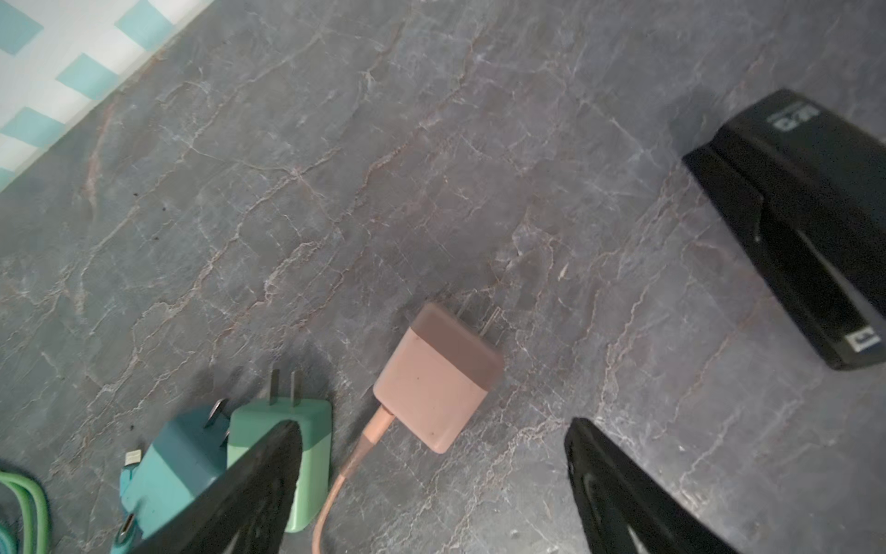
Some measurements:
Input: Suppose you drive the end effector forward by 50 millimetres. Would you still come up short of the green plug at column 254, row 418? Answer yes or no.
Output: no
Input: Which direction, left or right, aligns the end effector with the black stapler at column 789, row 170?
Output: right
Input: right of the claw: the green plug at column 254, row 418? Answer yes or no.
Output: no
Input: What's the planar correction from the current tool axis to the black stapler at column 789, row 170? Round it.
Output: right by 0.12 metres; up by 0.07 metres
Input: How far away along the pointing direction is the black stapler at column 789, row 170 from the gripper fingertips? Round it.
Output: 0.05 metres
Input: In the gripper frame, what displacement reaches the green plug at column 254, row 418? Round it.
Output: left by 0.08 metres; down by 0.03 metres; forward by 0.04 metres
